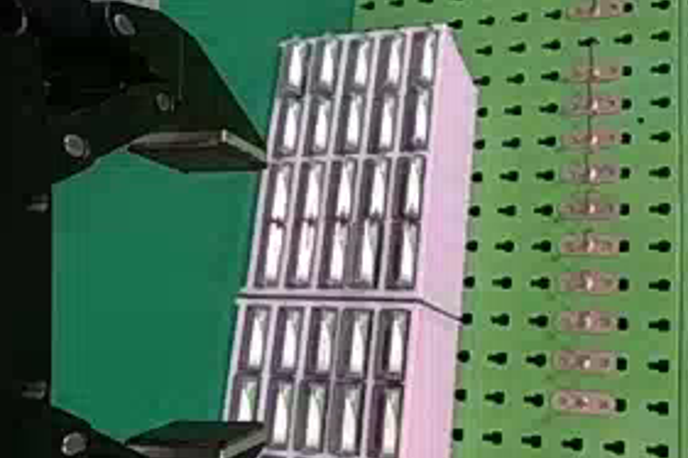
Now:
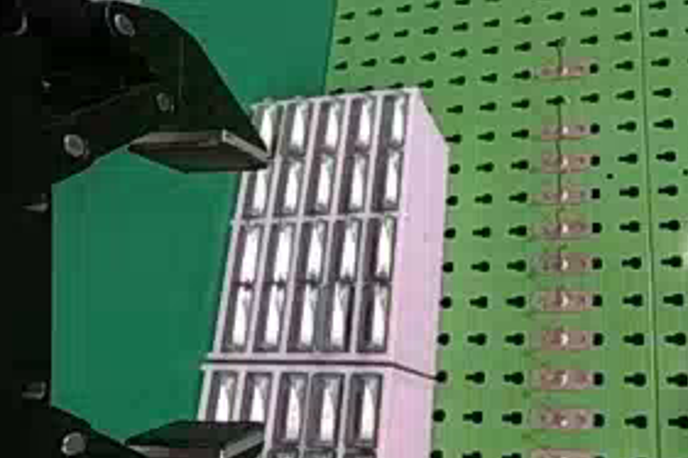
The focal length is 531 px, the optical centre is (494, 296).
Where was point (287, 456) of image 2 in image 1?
[319, 387]
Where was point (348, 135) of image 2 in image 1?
[378, 74]
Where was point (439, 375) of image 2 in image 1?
[464, 317]
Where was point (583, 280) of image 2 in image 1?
[611, 225]
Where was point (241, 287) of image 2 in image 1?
[272, 224]
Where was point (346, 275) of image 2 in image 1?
[375, 213]
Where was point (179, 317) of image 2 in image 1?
[215, 251]
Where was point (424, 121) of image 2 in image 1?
[455, 59]
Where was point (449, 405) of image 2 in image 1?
[474, 346]
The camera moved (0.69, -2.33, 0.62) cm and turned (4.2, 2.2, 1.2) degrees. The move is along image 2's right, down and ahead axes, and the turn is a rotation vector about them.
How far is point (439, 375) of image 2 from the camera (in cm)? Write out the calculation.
Match in image 1: (464, 317)
Lens distortion: small
Without the rotation = (464, 317) rotated by (-4.2, -2.2, -1.2) degrees = (444, 357)
Disparity in y = 357 − 375 = -18 px
Pixels from centre = 357 − 296 = 61 px
Depth = (focal length × move down − pixels from centre × move ahead) / disparity = (531 × (-2.33) − 61 × 0.62) / (-18) = (-1237.23 − 37.82) / (-18) = -1275.05 / (-18) = 70.8 cm
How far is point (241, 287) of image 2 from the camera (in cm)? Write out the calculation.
Match in image 1: (272, 224)
Lens distortion: small
Without the rotation = (272, 224) rotated by (-4.2, -2.2, -1.2) degrees = (248, 267)
Disparity in y = 267 − 287 = -20 px
Pixels from centre = 267 − 296 = -29 px
Depth = (focal length × move down − pixels from centre × move ahead) / disparity = (531 × (-2.33) − (-29) × 0.62) / (-20) = (-1237.23 − (-17.98)) / (-20) = -1219.25 / (-20) = 61.0 cm
